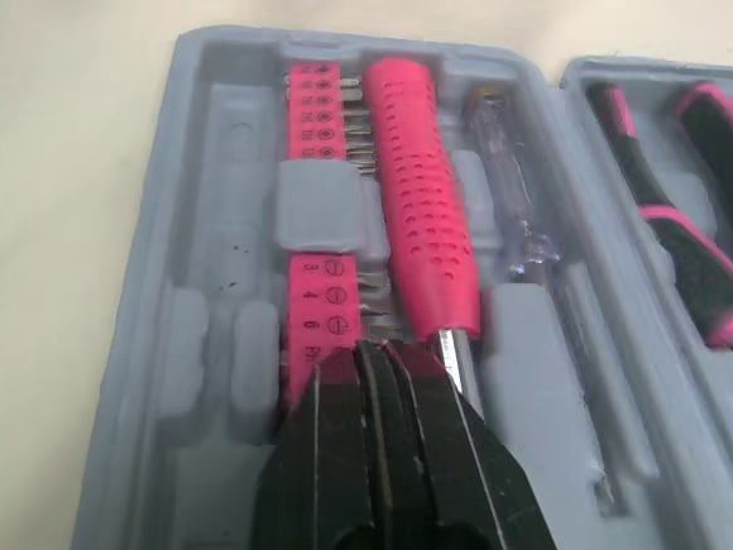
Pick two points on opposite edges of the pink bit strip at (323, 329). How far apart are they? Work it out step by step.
True span ≈ 1.6 cm
Endpoints: (286, 329), (360, 329)
Span in the image = 360 - 286 = 74 px
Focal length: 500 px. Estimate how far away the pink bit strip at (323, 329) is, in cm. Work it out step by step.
Distance = focal length * true span / span in the image = 500 * 1.6 / 74 = 10.8 cm
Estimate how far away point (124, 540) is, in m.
0.086
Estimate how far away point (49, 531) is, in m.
0.087
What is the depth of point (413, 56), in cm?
15.3
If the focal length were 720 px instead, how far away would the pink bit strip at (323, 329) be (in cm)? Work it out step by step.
Distance = focal length * true span / span in the image = 720 * 1.6 / 74 = 15.6 cm
